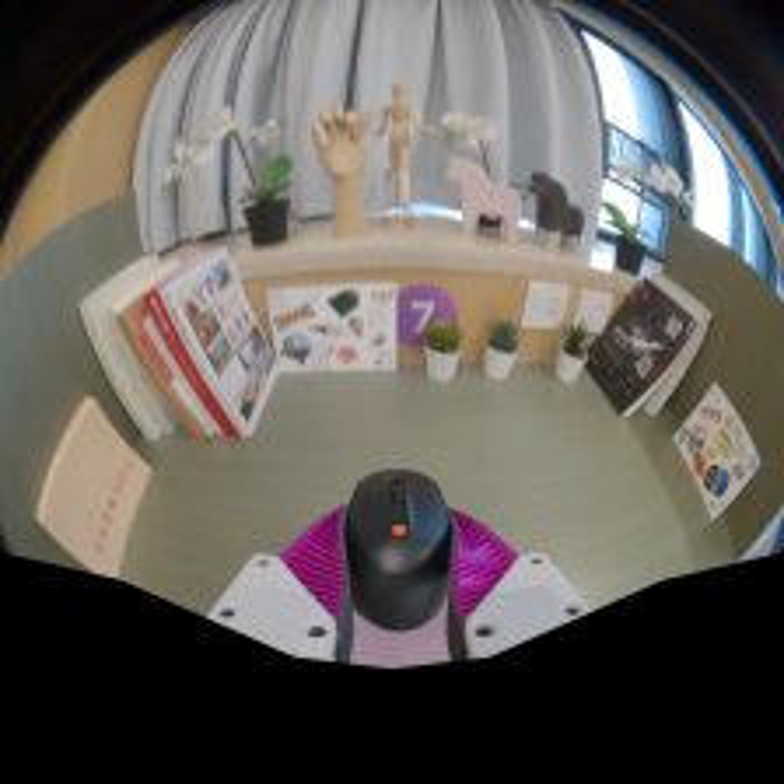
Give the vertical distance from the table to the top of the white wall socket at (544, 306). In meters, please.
0.160
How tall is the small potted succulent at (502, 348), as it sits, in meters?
0.096
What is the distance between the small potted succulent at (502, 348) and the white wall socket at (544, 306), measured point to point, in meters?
0.115
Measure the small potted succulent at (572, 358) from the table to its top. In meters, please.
0.105
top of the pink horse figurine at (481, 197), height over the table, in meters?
0.349
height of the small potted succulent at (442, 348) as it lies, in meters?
0.093
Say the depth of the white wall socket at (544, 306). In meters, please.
0.487
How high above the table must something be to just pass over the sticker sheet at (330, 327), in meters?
0.137
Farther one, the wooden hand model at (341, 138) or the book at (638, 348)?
book
